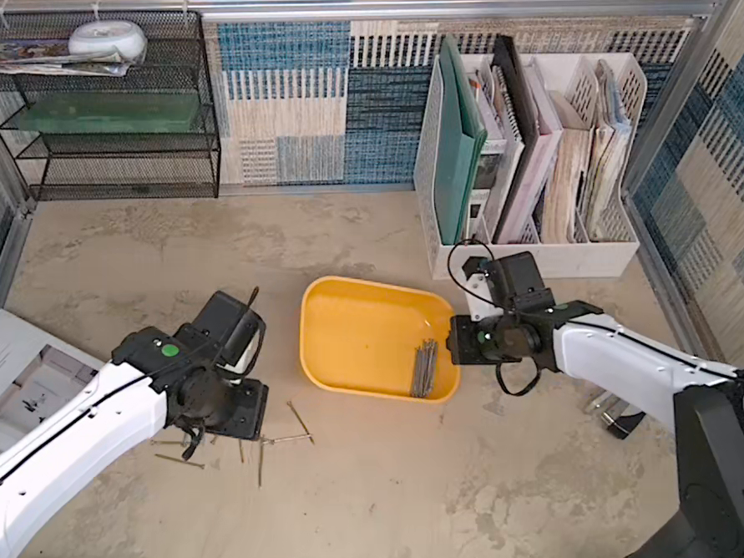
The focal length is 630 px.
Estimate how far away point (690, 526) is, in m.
0.51
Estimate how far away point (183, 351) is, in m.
0.58
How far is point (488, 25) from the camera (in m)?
1.02
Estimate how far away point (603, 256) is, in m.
1.06
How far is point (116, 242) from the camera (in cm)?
115.5
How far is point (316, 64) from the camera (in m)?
1.06
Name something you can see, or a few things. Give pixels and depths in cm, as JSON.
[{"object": "white round object on shelf", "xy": [126, 41], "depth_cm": 89.7}, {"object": "black wire mesh shelf", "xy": [85, 104], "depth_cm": 107.2}, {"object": "green folder", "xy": [462, 131], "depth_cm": 86.8}]
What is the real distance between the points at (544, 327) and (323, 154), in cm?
63.7
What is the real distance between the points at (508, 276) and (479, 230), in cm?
32.0
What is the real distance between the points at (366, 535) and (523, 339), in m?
0.35
